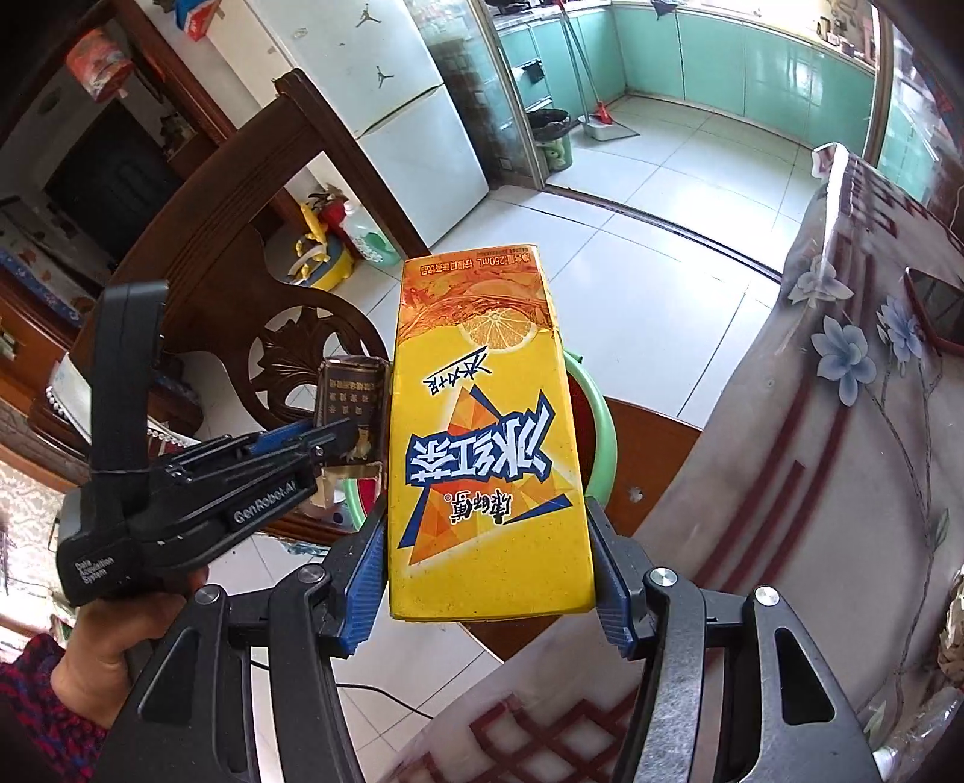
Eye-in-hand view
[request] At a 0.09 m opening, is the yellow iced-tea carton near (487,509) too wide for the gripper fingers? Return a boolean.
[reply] false
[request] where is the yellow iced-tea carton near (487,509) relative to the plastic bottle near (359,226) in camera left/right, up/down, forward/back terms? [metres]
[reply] 0.521 m to the right; 0.785 m down; 1.278 m back
